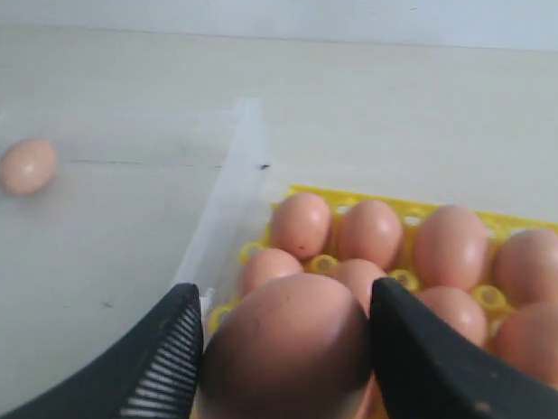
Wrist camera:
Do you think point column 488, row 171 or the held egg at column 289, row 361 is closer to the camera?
the held egg at column 289, row 361

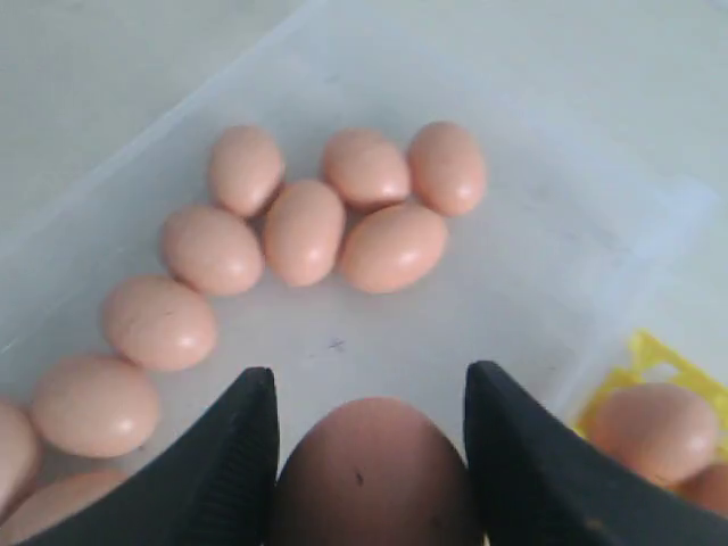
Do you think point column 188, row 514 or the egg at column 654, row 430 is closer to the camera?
point column 188, row 514

